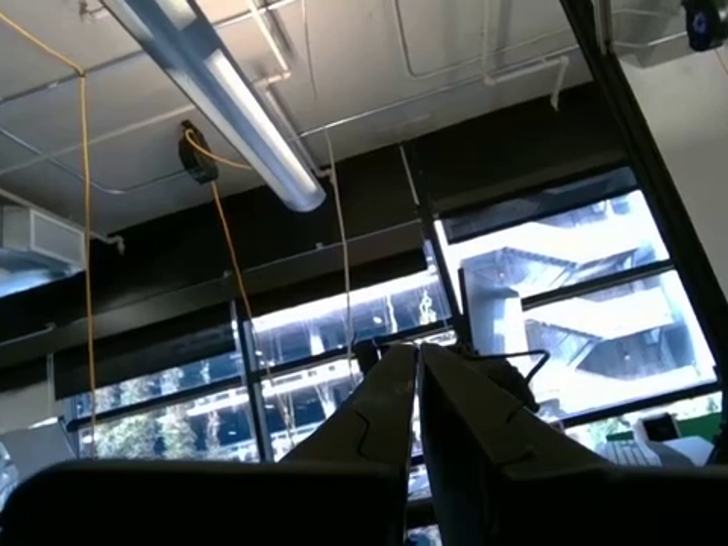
**Question:** Judging by depth only, is pixel (649, 411) nearer to the viewer than pixel (376, 52)? Answer yes or no.
**Answer:** no

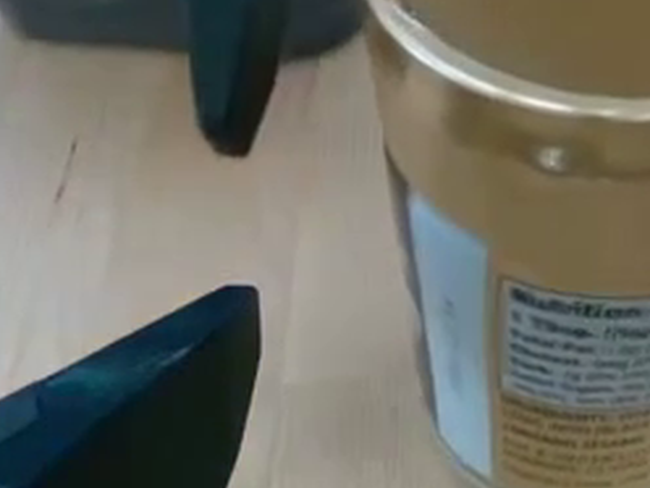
**Question:** Judging by depth only, is pixel (352, 77) nearer to the viewer than pixel (567, 287)? Answer yes or no.
**Answer:** no

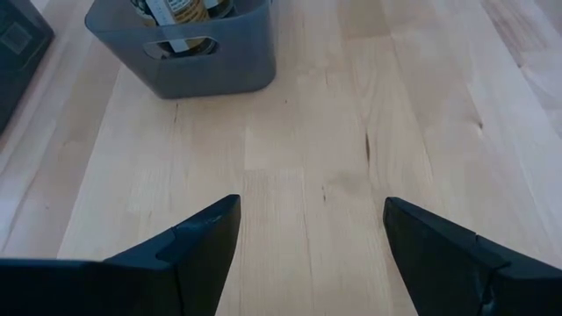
**Question:** Judging by depth only, is pixel (126, 215) nearer to the viewer than pixel (337, 89)? Answer yes or no.
**Answer:** yes

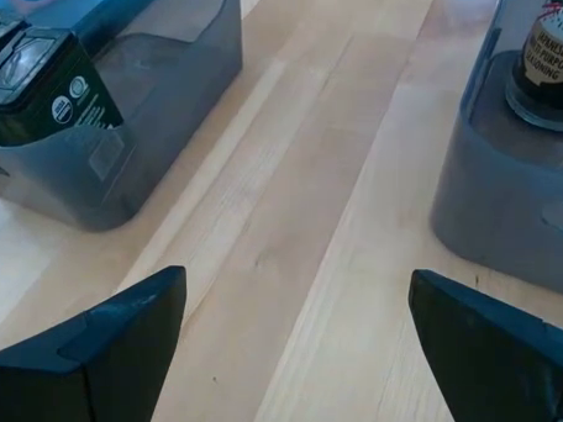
**Question:** Judging by depth only, is pixel (345, 211) nearer to the viewer than pixel (536, 280)? Answer yes or no.
**Answer:** no

